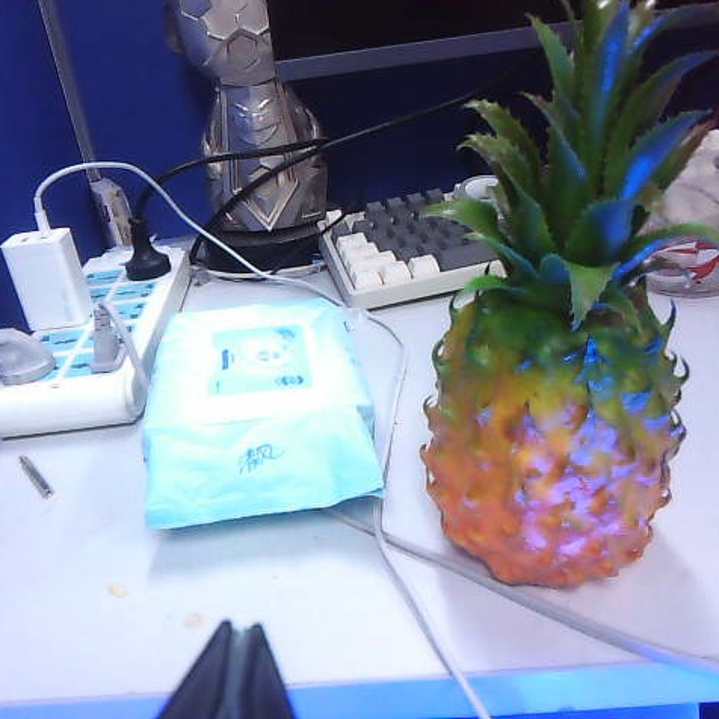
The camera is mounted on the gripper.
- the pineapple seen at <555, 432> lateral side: right
